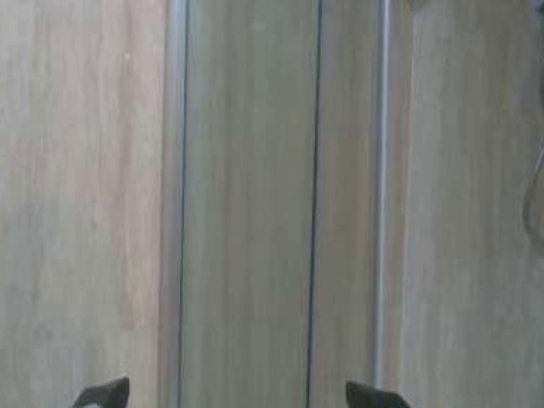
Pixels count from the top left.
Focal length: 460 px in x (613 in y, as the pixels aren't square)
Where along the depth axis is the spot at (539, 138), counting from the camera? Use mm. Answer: The depth is 1222 millimeters.
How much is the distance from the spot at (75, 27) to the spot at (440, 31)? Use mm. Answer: Around 1060 millimeters.
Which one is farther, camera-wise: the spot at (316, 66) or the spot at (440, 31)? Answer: My answer is the spot at (440, 31).
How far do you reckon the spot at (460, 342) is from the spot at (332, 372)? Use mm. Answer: Around 824 millimeters, point to point.
